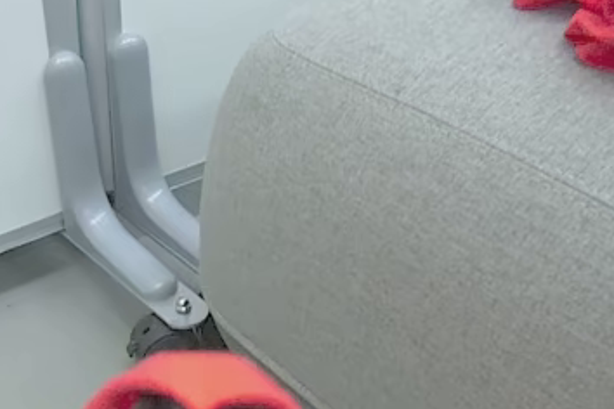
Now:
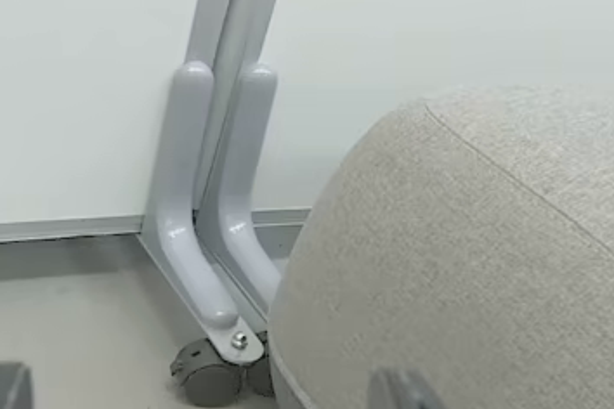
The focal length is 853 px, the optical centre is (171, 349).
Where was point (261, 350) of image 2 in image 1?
[205, 310]
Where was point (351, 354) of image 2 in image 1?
[274, 294]
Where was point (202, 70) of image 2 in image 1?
[70, 58]
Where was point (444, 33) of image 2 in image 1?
out of view
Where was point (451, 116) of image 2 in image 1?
[298, 43]
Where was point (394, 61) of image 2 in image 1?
out of view
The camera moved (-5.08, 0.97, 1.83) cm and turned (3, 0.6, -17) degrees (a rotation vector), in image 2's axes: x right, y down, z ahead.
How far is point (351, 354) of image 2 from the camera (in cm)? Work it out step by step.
In image 1: (274, 294)
Lens distortion: small
Without the rotation = (274, 294) rotated by (-3, -0.6, 17) degrees = (270, 369)
Disparity in x = 270 - 351 = -81 px
Pixels from centre = 270 - 171 = 99 px
Depth = (focal length × move right - pixels from centre × move ahead) / disparity = (853 × (-5.08) - 99 × 1.83) / (-81) = (-4333.24 - 181.17) / (-81) = -4514.41 / (-81) = 55.7 cm
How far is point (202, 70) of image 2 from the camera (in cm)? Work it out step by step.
In image 1: (70, 58)
Lens distortion: small
Without the rotation = (70, 58) rotated by (-3, -0.6, 17) degrees = (144, 89)
Disparity in x = 144 - 202 = -58 px
Pixels from centre = 144 - 171 = -27 px
Depth = (focal length × move right - pixels from centre × move ahead) / disparity = (853 × (-5.08) - (-27) × 1.83) / (-58) = (-4333.24 - (-49.41)) / (-58) = -4283.83 / (-58) = 73.9 cm
